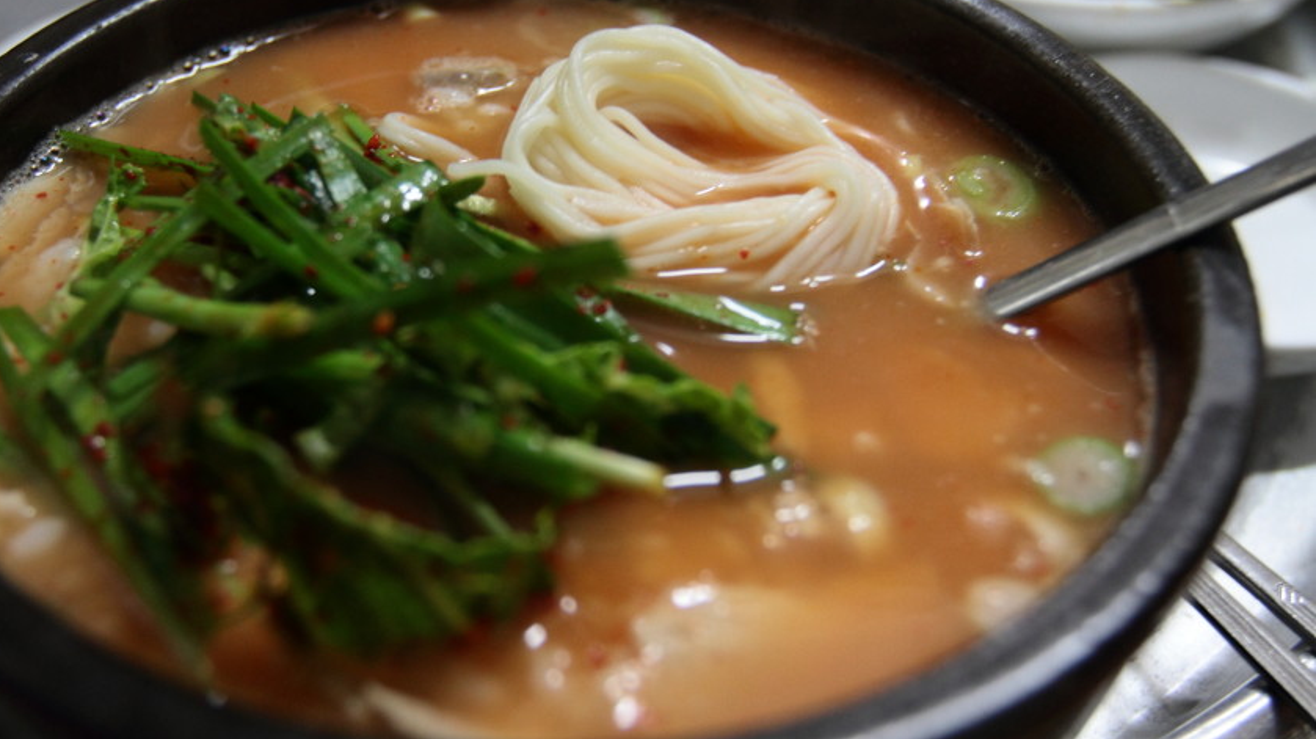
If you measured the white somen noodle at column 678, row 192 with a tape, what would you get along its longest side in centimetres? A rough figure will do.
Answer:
roughly 5 centimetres
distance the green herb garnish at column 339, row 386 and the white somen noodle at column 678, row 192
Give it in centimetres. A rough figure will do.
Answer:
roughly 7 centimetres
